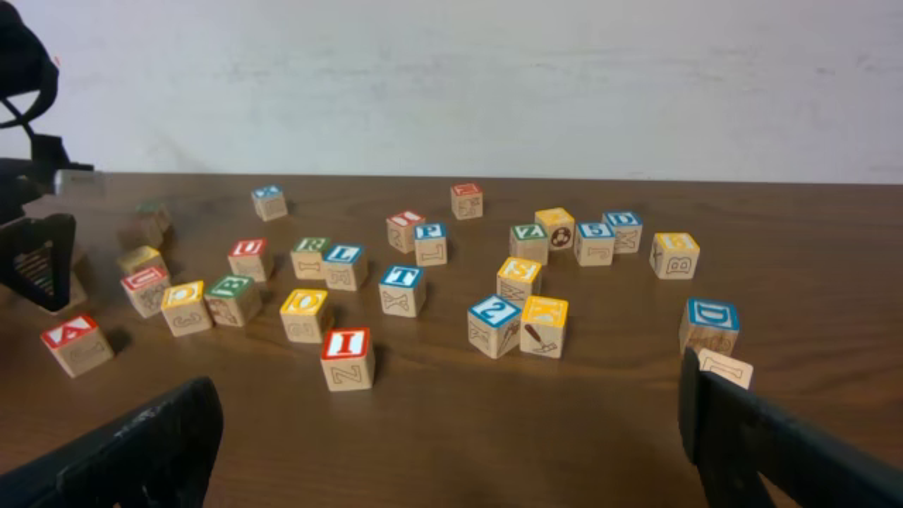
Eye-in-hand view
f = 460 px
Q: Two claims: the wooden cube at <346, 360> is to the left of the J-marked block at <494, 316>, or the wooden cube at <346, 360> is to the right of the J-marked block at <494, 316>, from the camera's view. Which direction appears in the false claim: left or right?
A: right
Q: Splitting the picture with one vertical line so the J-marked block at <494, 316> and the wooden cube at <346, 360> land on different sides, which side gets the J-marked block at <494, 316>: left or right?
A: right
